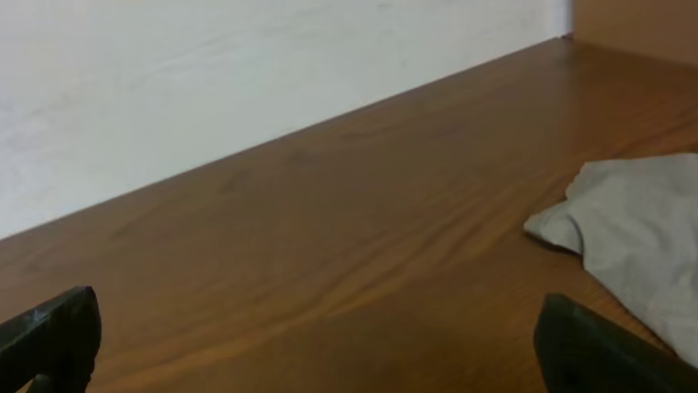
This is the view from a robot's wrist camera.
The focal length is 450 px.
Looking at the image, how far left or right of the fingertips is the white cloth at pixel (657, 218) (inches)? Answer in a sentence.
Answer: Lining my fingers up with the white cloth at pixel (657, 218) takes a sideways move of 9 inches to the right.
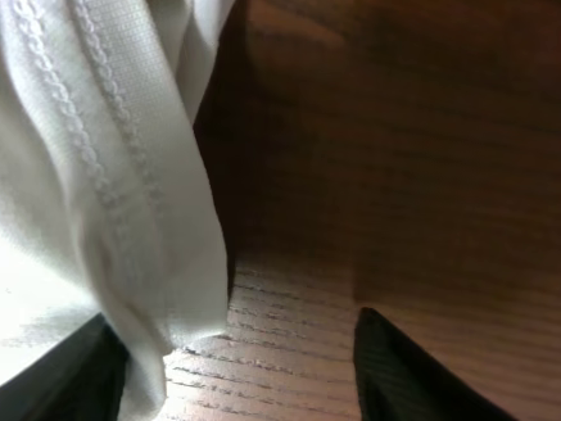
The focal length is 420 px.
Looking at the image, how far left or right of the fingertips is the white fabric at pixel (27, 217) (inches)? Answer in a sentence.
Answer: Lining my fingers up with the white fabric at pixel (27, 217) takes a sideways move of 2 inches to the left.
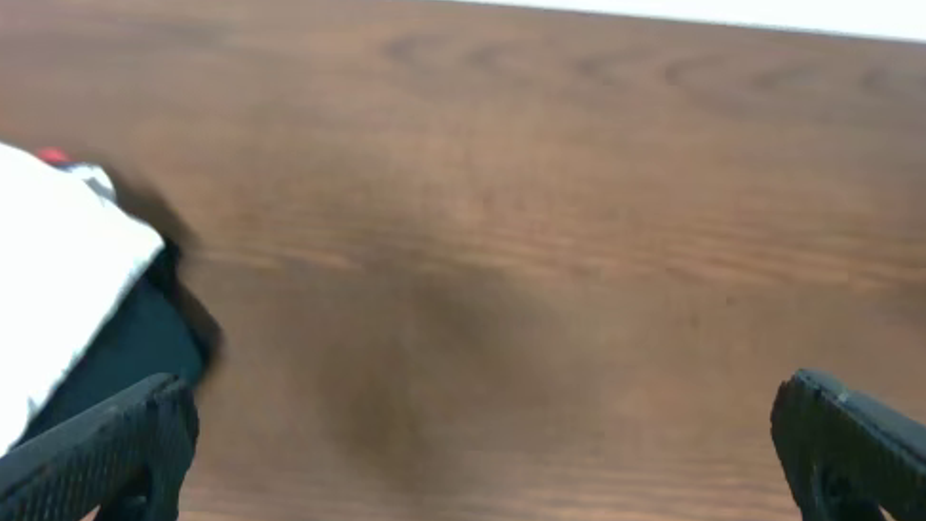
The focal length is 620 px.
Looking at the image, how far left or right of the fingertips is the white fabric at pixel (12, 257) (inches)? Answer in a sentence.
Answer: Lining my fingers up with the white fabric at pixel (12, 257) takes a sideways move of 10 inches to the left.
